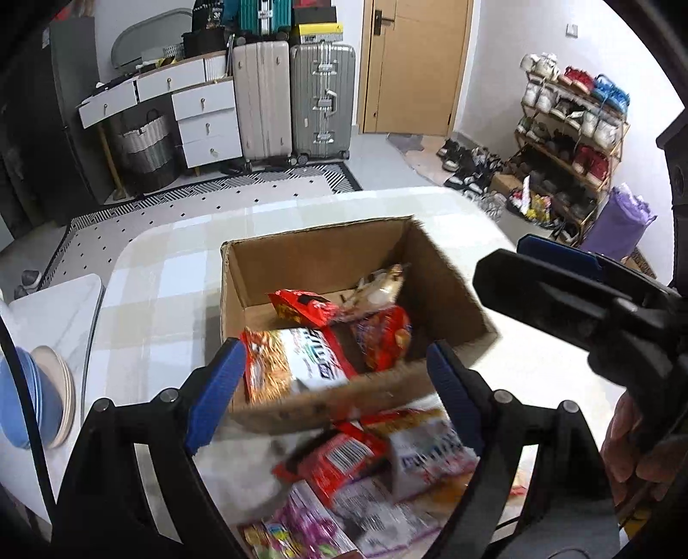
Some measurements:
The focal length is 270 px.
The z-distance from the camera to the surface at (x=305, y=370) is 0.198 m.
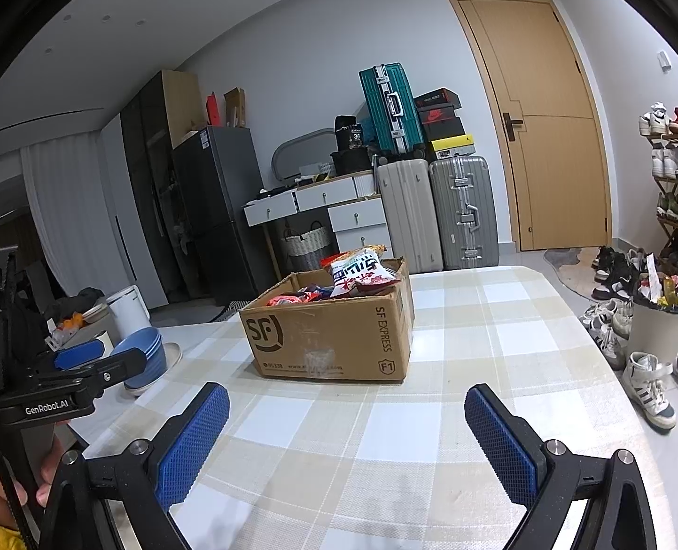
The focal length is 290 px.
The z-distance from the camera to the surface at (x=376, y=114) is 1.579 m.
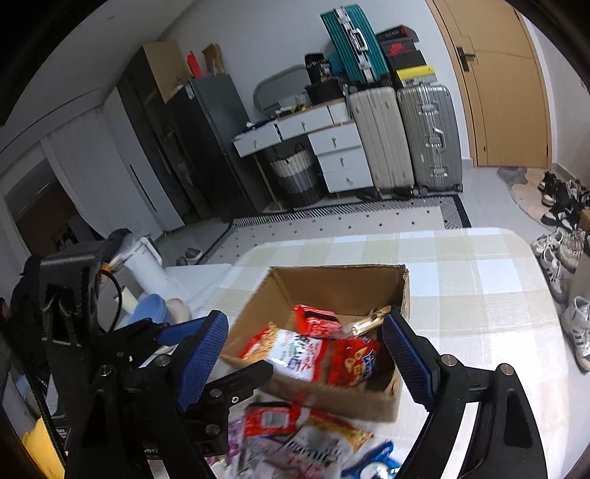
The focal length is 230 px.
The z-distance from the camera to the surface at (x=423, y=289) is 0.326 m.
